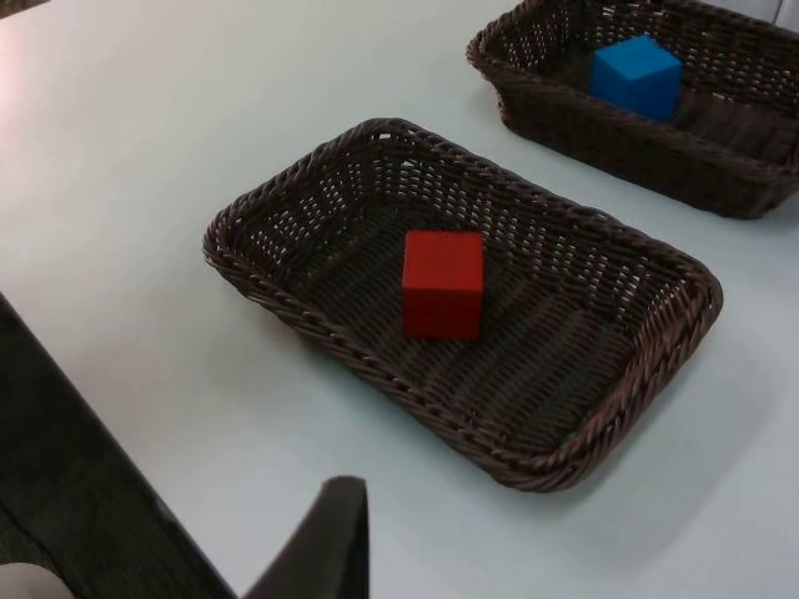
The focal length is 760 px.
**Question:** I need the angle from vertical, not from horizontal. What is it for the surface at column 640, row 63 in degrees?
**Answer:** Around 88 deg.

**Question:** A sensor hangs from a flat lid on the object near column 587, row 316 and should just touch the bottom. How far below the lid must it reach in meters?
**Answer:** Around 0.06 meters.

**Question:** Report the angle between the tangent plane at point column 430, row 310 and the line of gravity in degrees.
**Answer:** Around 2 deg.

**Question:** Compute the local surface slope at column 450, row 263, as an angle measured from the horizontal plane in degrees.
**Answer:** Around 1 deg.

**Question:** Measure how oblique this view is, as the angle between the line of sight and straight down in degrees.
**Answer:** Around 43 deg.

